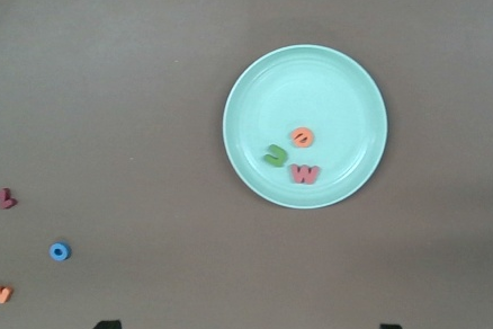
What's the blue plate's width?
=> 0.198 m
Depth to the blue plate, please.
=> 0.539 m
